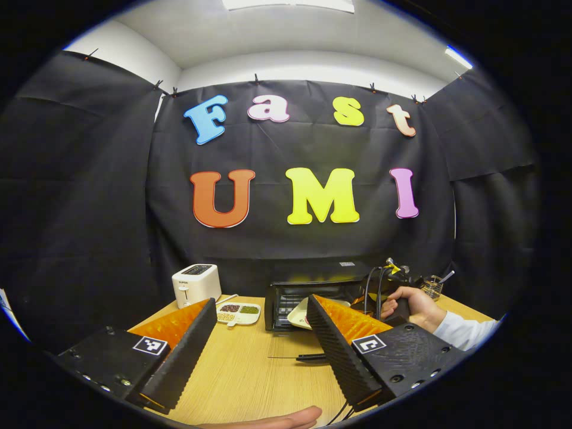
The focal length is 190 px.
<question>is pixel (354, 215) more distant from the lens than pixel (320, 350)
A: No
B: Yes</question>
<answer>B</answer>
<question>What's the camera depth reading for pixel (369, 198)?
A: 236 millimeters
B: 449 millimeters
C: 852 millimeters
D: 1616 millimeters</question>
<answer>C</answer>
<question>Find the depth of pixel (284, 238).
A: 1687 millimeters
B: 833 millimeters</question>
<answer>B</answer>
